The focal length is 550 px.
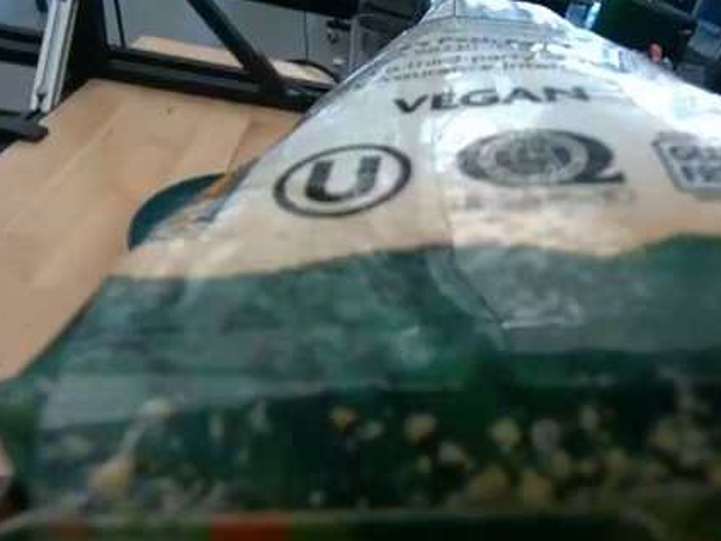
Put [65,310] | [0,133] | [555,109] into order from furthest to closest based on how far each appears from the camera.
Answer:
1. [0,133]
2. [65,310]
3. [555,109]

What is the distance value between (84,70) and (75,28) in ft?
0.158

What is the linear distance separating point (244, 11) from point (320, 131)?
1108mm

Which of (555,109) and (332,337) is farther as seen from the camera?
(555,109)

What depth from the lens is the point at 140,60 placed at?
2.386 feet

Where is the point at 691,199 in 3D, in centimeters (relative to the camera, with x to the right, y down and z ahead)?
(3.9, -0.8, 6.1)

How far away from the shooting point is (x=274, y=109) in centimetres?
71.8

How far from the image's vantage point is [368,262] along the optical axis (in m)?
0.063

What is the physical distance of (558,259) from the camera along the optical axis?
0.059 m

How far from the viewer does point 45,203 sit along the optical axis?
497 mm

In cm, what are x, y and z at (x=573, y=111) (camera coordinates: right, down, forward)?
(3.2, -2.4, 7.9)

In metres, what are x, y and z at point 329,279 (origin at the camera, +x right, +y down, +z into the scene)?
(-0.003, 0.001, 0.063)

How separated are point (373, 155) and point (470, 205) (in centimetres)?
1.8

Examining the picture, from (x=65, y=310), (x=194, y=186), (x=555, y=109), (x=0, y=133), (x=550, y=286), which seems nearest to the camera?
(x=550, y=286)

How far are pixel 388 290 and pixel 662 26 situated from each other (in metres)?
4.521

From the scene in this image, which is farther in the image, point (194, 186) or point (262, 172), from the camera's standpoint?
point (194, 186)

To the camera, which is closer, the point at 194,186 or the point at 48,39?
the point at 194,186

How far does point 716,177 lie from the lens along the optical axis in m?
0.063

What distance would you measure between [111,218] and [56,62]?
0.831 feet

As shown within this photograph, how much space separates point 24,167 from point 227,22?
28.4 cm

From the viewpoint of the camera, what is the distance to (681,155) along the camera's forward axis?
0.067 metres

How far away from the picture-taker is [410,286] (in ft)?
0.198

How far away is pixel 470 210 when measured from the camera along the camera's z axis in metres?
0.066
